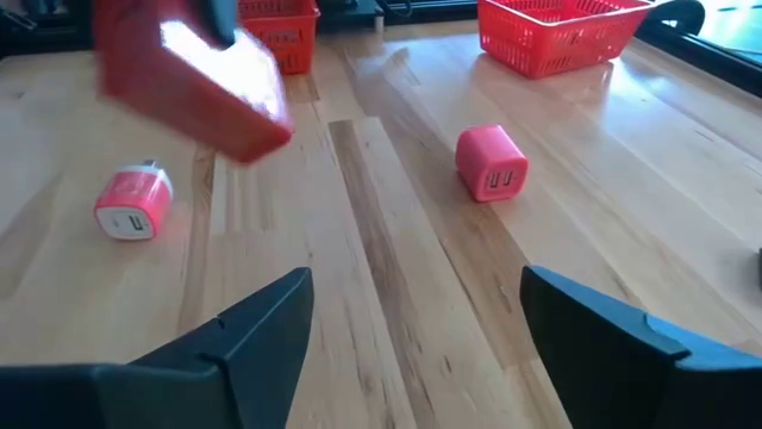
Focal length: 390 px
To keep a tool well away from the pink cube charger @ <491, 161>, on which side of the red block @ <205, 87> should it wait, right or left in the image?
left
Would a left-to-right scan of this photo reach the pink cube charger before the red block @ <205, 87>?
no
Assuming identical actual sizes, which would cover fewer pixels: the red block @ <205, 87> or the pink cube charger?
the pink cube charger
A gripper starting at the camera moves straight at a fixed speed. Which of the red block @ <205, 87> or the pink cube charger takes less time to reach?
the red block
